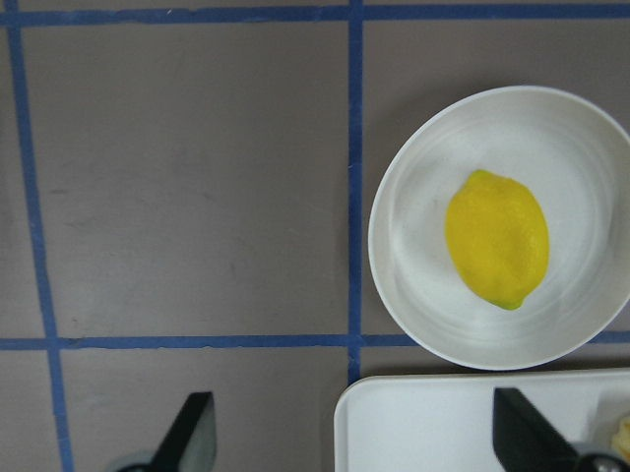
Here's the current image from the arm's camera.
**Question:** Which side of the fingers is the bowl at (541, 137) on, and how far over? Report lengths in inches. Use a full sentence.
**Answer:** With respect to the gripper tips, the lateral displacement of the bowl at (541, 137) is 5.7 inches to the right.

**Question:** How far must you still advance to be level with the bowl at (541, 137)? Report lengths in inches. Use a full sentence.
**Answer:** The gripper's remaining advance to be level with the bowl at (541, 137) is 6.8 inches.

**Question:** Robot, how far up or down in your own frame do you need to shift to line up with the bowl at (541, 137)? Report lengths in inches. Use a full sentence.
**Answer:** For the arm to point straight at the bowl at (541, 137), its up/down shift in the gripper's own frame is 4.3 inches up.

